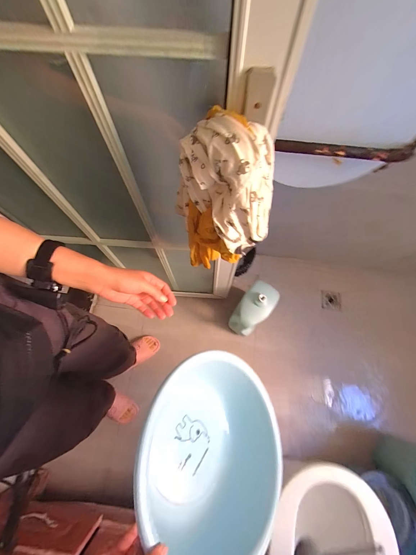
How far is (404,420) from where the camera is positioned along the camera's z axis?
1.503 metres

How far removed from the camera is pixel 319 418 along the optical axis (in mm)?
1157

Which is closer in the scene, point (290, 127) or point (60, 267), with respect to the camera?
point (60, 267)

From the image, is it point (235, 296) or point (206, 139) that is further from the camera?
point (235, 296)

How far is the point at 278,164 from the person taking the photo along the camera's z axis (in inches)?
20.91

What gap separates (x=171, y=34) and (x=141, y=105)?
0.281 m

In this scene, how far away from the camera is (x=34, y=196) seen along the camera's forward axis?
1.961 feet

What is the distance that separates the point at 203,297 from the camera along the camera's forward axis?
123.0cm

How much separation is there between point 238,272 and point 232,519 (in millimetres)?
819

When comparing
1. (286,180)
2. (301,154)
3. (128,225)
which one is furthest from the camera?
(128,225)

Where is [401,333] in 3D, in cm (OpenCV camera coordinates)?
(137.6, 39.5, 162.5)

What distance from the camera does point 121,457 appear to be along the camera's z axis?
3.656 ft

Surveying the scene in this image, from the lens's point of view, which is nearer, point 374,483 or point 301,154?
point 301,154

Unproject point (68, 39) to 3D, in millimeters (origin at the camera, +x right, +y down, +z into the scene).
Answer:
(-152, -259, 249)

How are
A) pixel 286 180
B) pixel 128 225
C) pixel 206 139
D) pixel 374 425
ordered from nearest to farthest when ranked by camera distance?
pixel 206 139
pixel 286 180
pixel 128 225
pixel 374 425

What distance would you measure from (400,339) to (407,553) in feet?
3.930

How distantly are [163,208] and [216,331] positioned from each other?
0.722m

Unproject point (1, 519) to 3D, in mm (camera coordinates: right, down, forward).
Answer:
(-608, 716, 676)

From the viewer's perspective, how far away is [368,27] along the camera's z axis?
0.936ft

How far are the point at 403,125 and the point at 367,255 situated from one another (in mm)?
856

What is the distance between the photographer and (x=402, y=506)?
0.855 m

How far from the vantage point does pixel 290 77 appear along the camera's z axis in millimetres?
257

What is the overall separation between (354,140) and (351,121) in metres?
0.060
